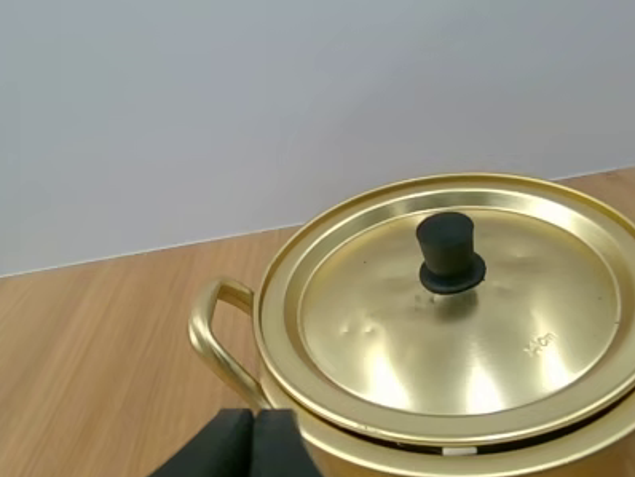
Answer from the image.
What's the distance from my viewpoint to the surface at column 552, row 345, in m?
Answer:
Around 0.218 m.
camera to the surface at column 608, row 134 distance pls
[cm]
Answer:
Around 46.8 cm.
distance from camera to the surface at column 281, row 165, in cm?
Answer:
Around 47.9 cm.
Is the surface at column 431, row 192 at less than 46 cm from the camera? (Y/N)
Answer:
Y.
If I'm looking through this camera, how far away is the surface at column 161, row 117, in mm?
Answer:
Around 460 mm.
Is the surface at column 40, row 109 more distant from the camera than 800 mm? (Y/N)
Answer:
N.
